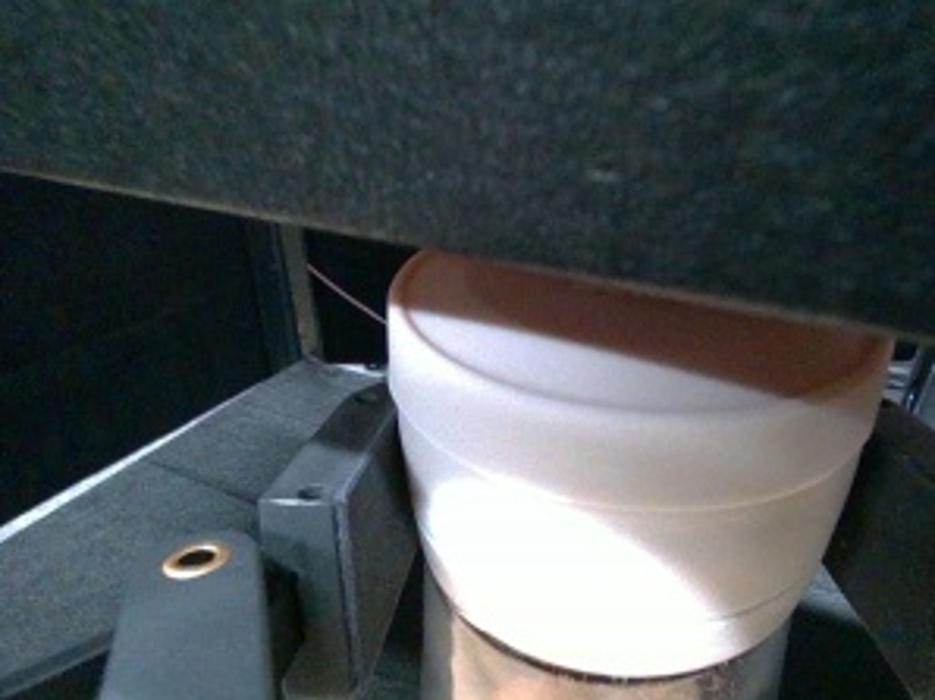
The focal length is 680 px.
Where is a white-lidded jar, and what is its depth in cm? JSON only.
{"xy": [629, 472], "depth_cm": 6.5}
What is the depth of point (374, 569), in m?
0.08
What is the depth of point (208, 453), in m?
0.57
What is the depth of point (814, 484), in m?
0.07
